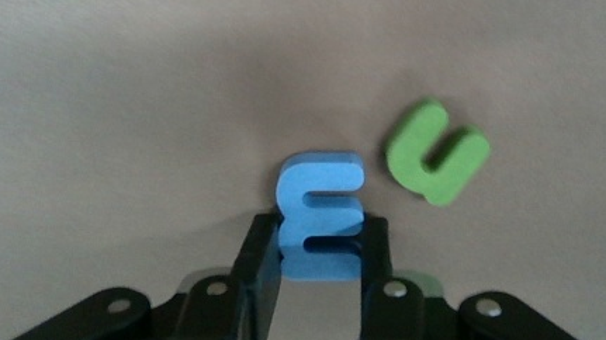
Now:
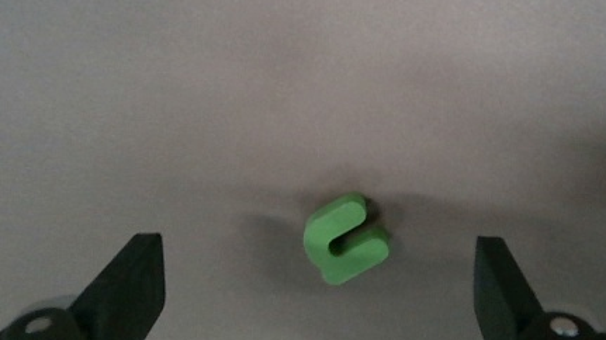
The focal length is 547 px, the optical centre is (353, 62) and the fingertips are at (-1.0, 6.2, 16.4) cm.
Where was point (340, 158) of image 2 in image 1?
[394, 67]
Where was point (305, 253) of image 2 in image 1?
[399, 183]
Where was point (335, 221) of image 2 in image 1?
[417, 135]
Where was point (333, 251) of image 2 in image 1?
[428, 169]
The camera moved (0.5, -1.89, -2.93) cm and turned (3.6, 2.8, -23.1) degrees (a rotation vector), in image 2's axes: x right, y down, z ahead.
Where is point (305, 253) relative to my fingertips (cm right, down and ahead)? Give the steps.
Same point in image 1: (399, 183)
Lens distortion: small
With the camera's turn undone = (399, 183) rotated by (-3.6, -2.8, 23.1) degrees = (315, 222)
Shift in y = 222 - 253 = -31 px
Pixels from centre = 222 - 62 = 160 px
Depth = (focal length * move down - pixels from centre * move ahead) / shift = (547 * (-1.89) - 160 * (-2.93)) / (-31) = (-1033.83 - (-468.8)) / (-31) = -565.03 / (-31) = 18.2 cm
Right of the camera = (x - centre x) * depth / focal length = (305 - 353) * 18.2 / 547 = -1.6 cm
Down from the camera = (y - centre y) * depth / focal length = (253 - 62) * 18.2 / 547 = 6.4 cm
From the fingertips = (right, down, depth) - fingertips = (-1.6, 6.4, 18.2) - (-1.0, 6.2, 16.4) = (-0.6, 0.2, 1.8) cm
Between the fingers? no
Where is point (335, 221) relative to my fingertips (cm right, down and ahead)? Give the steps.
Same point in image 1: (417, 135)
Lens distortion: small
With the camera's turn undone = (417, 135) rotated by (-3.6, -2.8, 23.1) degrees = (350, 183)
Shift in y = 183 - 221 = -38 px
Pixels from centre = 183 - 62 = 121 px
Depth = (focal length * move down - pixels from centre * move ahead) / shift = (547 * (-1.89) - 121 * (-2.93)) / (-38) = (-1033.83 - (-354.53)) / (-38) = -679.3 / (-38) = 17.9 cm
Right of the camera = (x - centre x) * depth / focal length = (335 - 353) * 17.9 / 547 = -0.6 cm
Down from the camera = (y - centre y) * depth / focal length = (221 - 62) * 17.9 / 547 = 5.2 cm
From the fingertips = (right, down, depth) - fingertips = (-0.6, 5.2, 17.9) - (-1.0, 6.2, 16.4) = (0.4, -1.0, 1.5) cm
Between the fingers? maybe
